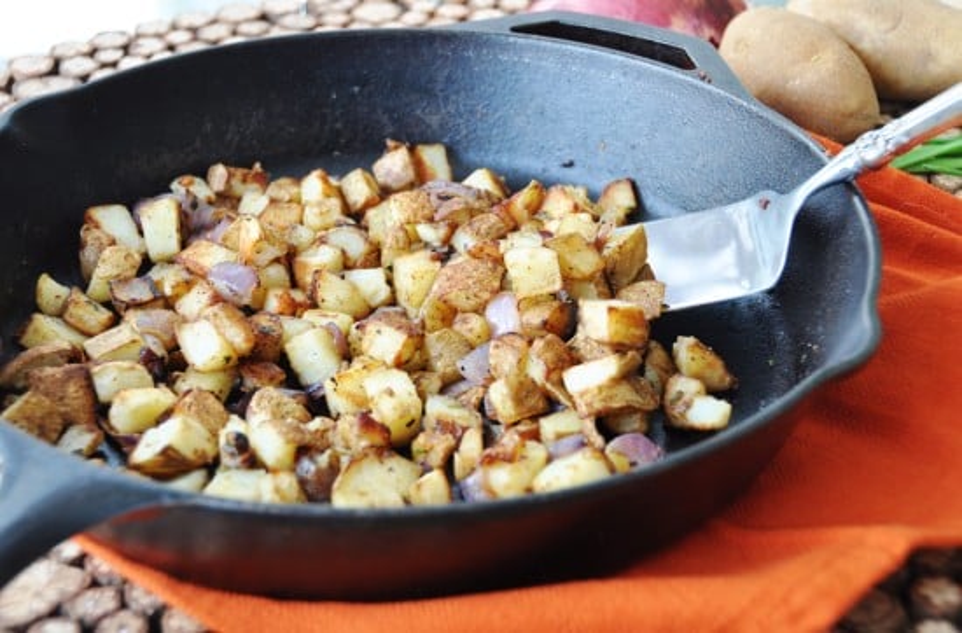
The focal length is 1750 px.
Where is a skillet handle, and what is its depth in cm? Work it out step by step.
Pixel: (623, 42)
Edges: (452, 25), (752, 98)
Apparent span = √((752 − 452)² + (98 − 25)²) = 309 px
Real span ≈ 11.9 cm
Distance = focal length × real span / apparent span = 1750 × 11.9 / 309 = 67.4 cm
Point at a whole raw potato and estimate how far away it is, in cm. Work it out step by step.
Pixel: (801, 72)
Edges: (731, 21), (875, 125)
Apparent span = √((875 − 731)² + (125 − 21)²) = 178 px
Real span ≈ 7.2 cm
Distance = focal length × real span / apparent span = 1750 × 7.2 / 178 = 70.8 cm
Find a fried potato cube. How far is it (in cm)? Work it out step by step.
Pixel: (375, 479)
Edges: (331, 492), (420, 467)
Apparent span = √((420 − 331)² + (492 − 467)²) = 92 px
Real span ≈ 2.7 cm
Distance = focal length × real span / apparent span = 1750 × 2.7 / 92 = 51.4 cm
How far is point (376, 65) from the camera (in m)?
0.691
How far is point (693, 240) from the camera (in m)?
0.604
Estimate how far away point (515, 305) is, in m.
0.581
